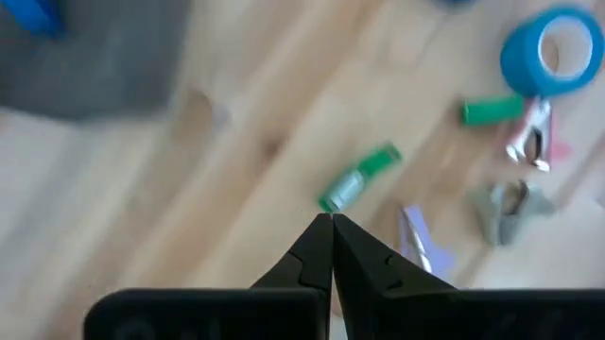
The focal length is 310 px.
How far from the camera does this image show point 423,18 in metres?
0.233

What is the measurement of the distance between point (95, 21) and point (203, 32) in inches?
2.91

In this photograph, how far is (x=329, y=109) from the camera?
0.233 meters

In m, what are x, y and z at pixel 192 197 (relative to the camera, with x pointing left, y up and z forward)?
(0.084, -0.019, 0.229)

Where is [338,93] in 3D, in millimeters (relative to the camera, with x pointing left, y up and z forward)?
(-26, 60, 232)

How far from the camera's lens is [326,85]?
0.231 metres

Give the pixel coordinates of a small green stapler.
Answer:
[359, 177]

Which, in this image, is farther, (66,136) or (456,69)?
(456,69)

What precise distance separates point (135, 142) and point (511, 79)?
29.1 cm

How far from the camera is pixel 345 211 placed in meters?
0.240

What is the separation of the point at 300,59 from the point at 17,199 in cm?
22.8

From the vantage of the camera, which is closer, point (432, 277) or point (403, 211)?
point (432, 277)

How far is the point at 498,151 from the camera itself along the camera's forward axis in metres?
0.248

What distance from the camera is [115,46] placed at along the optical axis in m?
0.215

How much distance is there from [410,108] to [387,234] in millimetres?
102

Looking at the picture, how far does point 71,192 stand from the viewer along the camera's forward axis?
0.220 metres

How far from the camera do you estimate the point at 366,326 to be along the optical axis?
0.068m
